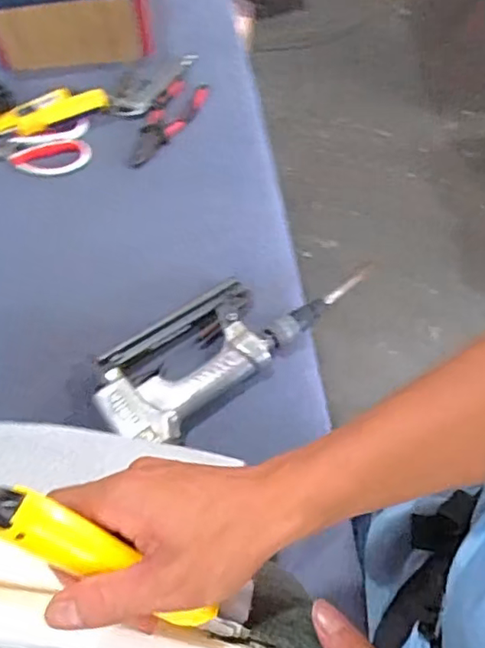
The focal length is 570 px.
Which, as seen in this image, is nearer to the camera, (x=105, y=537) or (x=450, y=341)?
(x=105, y=537)

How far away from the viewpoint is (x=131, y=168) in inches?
27.26

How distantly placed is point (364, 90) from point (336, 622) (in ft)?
5.218

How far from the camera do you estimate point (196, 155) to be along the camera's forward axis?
706 millimetres

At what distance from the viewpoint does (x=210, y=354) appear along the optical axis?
1.958ft

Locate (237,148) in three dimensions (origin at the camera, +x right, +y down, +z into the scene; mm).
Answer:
(-6, -227, 725)

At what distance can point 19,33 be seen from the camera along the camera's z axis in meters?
0.708

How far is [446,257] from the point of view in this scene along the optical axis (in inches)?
62.59

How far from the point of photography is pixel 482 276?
1538mm

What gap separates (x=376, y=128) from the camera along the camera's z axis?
1630 millimetres

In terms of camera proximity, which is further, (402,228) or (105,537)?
(402,228)

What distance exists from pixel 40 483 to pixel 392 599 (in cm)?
28.0

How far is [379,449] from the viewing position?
1.000 feet

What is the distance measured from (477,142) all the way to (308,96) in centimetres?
49.8

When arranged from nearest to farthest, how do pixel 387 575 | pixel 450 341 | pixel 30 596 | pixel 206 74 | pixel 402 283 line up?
pixel 30 596, pixel 387 575, pixel 206 74, pixel 450 341, pixel 402 283

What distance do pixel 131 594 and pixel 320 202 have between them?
1.430 meters

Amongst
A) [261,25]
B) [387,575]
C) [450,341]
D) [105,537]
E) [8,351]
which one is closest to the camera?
[105,537]

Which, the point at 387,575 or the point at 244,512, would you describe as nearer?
the point at 244,512

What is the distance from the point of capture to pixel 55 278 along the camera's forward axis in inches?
24.82

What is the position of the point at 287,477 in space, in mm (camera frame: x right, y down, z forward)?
(23, 79, 299)

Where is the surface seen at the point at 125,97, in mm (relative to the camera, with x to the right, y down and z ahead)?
(-155, -299, 729)

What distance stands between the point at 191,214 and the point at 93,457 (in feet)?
1.141

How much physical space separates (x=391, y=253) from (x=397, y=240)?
0.046 metres
